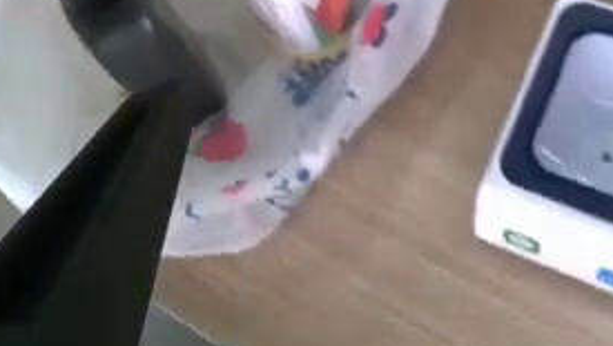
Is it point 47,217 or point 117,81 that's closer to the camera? Point 47,217
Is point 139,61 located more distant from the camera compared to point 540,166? Yes
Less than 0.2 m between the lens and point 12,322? Yes
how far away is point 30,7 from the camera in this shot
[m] 0.360 m
